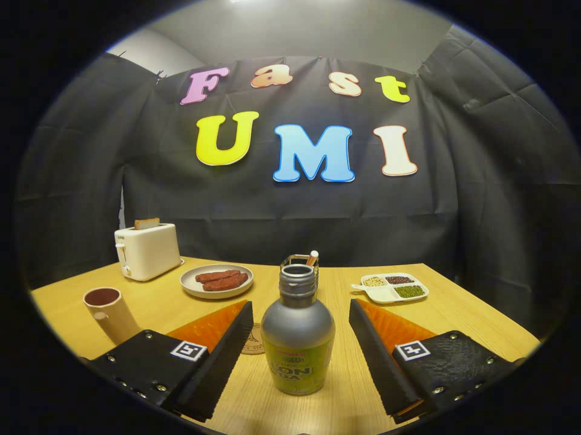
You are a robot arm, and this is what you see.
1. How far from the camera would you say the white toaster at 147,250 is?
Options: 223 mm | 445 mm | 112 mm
445 mm
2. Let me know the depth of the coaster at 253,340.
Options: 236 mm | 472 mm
236 mm
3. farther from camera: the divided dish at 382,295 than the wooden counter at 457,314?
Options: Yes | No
Yes
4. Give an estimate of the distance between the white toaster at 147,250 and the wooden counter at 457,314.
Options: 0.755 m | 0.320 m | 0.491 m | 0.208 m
0.755 m
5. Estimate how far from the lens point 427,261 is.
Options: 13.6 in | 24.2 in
24.2 in
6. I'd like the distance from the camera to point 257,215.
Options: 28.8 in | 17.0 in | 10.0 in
28.8 in
